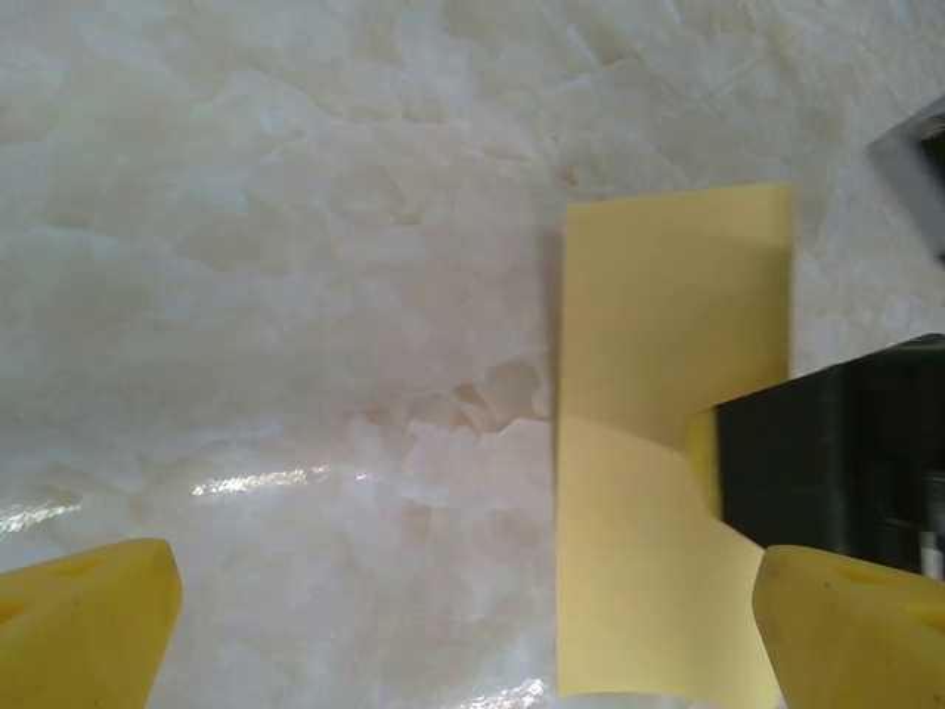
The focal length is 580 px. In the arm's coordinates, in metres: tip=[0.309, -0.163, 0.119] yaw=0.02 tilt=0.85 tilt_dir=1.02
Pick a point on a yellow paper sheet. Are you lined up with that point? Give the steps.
Yellow paper sheet: pixel (628, 539)
Where the gripper would land if it went straight down: (291, 532)
Gap right in the picture ≈ 0.121 m
Gap up in the picture ≈ -0.004 m
Picture right, in the arm's axes = (cos(yaw), sin(yaw)) = (cos(0.02), sin(0.02)) = (1.000, 0.020)
Picture up, in the arm's axes = (-sin(yaw), cos(yaw)) = (-0.020, 1.000)
Move = gap right × picture right + gap up × picture up = 0.121 × (1.000, 0.020) + (-0.004) × (-0.020, 1.000) = (0.121, -0.002) m
New position = tip + move = (0.309, -0.163) + (0.121, -0.002) = (0.430, -0.165) m
Distance to move = √(0.121² + (-0.002)²) = 0.121 m
Lined up (within 0.02 m)? 0.121 ≥ 0.02, so no
